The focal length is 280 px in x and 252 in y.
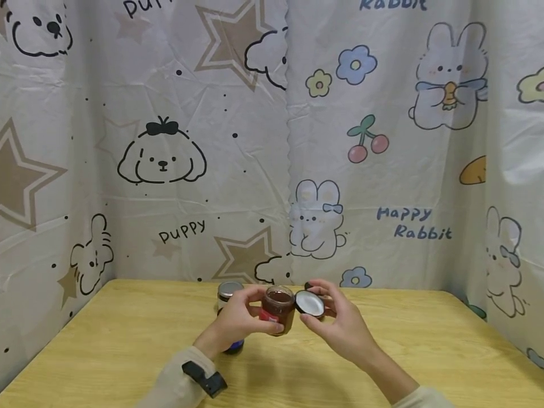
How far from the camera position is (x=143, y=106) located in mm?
663

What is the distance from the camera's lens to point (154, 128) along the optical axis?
0.69 m

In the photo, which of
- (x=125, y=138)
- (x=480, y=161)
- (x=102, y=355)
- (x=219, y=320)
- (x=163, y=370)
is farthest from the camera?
(x=480, y=161)

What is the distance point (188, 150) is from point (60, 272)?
437mm

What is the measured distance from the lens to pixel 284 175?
74.9 centimetres

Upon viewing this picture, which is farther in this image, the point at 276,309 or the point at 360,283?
the point at 360,283

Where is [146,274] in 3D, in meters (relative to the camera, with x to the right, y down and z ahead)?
(-0.378, 0.236, 0.801)

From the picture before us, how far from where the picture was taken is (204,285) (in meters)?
0.80

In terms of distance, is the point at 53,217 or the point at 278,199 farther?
the point at 278,199

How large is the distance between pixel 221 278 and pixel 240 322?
375 mm

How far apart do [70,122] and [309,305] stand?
0.67 m

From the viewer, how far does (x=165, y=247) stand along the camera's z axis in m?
0.79

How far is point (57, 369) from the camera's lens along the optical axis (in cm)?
47.6

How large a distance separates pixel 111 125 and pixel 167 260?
0.44 metres

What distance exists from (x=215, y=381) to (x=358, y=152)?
0.63 metres

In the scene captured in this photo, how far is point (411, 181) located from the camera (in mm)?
790

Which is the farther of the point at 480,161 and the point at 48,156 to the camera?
the point at 480,161

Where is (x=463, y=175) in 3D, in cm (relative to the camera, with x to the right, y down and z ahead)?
(49.1, -8.3, 78.8)

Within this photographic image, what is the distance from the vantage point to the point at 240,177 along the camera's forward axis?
0.74 m

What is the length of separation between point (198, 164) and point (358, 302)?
59.9 cm

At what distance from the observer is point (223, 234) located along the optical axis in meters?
0.78

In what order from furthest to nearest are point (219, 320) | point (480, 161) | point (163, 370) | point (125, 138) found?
point (480, 161)
point (125, 138)
point (219, 320)
point (163, 370)

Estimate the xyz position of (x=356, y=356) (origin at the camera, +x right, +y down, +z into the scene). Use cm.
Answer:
(11.4, 23.3, 40.0)
